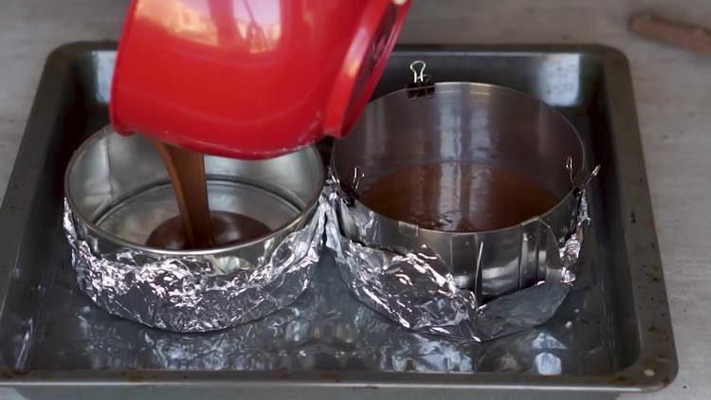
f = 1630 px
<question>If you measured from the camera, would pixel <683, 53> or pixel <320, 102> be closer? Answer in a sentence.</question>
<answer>Pixel <320, 102> is closer to the camera.</answer>
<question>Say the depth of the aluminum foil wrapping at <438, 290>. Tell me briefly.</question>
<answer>Roughly 1.23 m.</answer>
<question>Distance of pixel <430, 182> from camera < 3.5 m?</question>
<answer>yep</answer>
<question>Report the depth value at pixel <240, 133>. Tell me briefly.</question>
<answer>About 1.07 m from the camera.</answer>
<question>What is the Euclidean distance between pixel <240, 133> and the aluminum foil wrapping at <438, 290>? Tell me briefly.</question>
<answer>About 0.24 m, straight-line.</answer>
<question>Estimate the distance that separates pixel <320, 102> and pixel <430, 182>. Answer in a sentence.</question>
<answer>I get 0.32 m.</answer>
